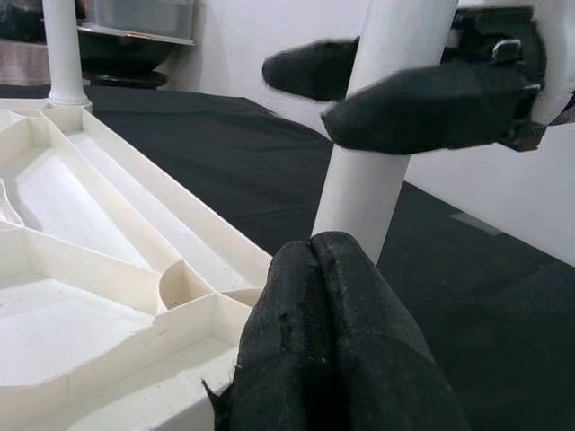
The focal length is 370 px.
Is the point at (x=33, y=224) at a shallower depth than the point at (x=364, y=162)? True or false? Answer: false
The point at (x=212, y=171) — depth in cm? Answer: around 47.8 cm
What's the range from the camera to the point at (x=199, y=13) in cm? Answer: around 101.1 cm
